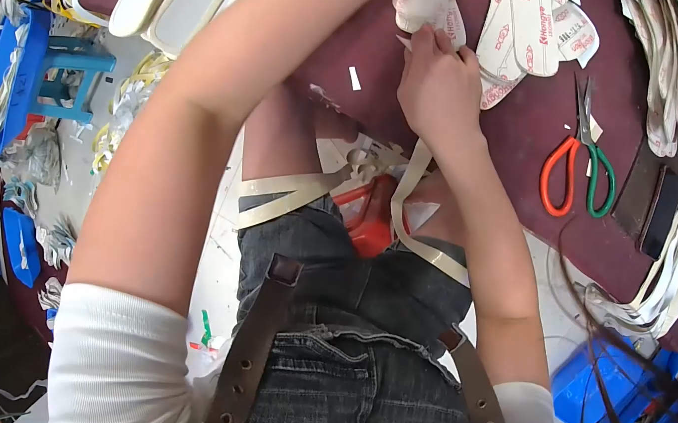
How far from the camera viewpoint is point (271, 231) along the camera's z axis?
43.7cm

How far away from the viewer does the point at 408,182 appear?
1.380ft

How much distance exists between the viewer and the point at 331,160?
39.72 inches

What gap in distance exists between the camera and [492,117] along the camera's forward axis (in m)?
0.317

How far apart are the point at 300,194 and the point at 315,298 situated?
0.528 feet

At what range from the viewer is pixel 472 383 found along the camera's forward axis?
21.2 cm

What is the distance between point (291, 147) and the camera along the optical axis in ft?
1.460

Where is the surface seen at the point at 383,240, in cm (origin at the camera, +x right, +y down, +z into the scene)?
(7.9, 5.2, 54.1)

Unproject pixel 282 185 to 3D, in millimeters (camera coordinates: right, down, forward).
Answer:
(-85, -39, 451)

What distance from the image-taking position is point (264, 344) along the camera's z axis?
18.8cm

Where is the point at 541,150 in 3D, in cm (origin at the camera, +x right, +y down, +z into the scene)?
(25.0, -7.8, 31.4)

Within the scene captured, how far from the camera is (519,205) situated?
1.091 feet

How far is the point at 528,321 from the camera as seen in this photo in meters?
0.247
